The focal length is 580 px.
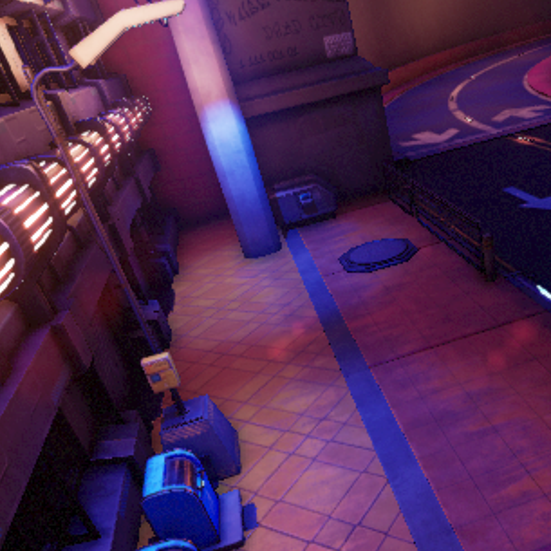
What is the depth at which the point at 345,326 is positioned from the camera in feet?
40.1

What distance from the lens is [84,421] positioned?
9.00 m

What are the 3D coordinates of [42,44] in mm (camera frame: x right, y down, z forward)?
(-4941, -4998, 14805)

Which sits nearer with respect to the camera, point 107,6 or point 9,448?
point 9,448

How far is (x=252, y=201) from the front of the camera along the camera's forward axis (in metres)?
17.4

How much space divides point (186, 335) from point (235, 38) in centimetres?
1042

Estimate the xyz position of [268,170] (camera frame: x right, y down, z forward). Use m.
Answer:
(-0.04, -3.44, 20.64)

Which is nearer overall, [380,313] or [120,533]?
[120,533]

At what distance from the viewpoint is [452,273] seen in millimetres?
13157

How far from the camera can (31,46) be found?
13.8 meters

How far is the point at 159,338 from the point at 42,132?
16.2 feet

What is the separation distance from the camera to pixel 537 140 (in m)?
23.0

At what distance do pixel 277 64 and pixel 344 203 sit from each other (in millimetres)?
4914

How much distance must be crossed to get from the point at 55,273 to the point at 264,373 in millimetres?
4045

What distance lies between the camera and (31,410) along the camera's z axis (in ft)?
21.8

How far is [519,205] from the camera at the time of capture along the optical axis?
1668 cm

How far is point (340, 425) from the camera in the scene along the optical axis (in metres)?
9.12

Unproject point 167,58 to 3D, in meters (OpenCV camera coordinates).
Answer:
(-3.37, -7.16, 21.65)

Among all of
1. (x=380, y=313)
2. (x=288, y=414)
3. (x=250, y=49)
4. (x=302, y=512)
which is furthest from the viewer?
(x=250, y=49)

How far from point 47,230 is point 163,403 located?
4878 millimetres

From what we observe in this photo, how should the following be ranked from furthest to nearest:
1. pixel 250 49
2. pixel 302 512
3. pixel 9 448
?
pixel 250 49
pixel 302 512
pixel 9 448

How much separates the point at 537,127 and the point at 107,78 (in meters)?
17.3

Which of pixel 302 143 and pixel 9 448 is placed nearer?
pixel 9 448
